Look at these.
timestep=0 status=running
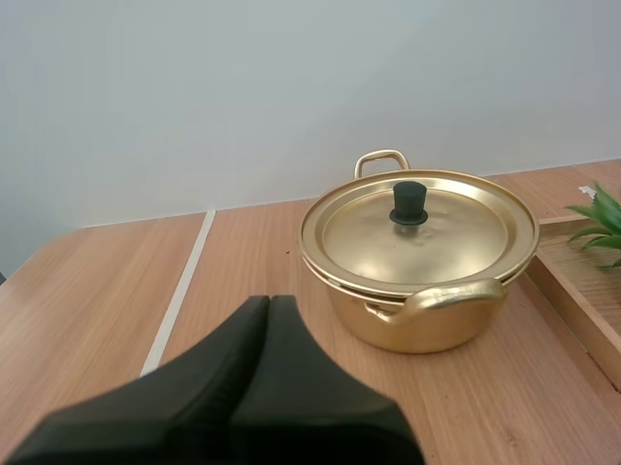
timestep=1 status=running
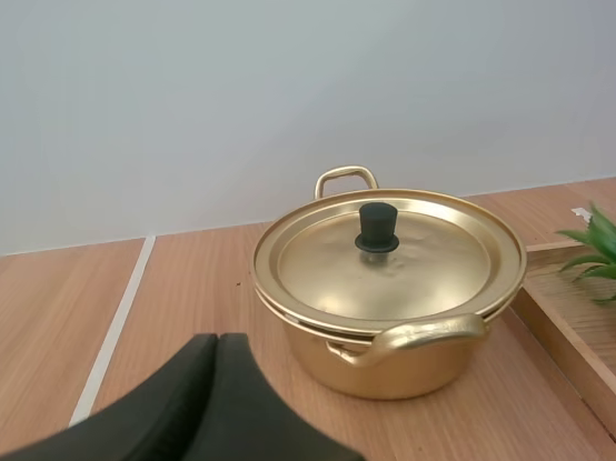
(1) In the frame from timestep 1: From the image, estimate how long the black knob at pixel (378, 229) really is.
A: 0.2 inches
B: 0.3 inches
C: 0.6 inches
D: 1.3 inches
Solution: D: 1.3 inches
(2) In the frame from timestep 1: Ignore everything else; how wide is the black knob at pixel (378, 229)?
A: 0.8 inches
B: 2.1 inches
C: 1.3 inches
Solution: A: 0.8 inches
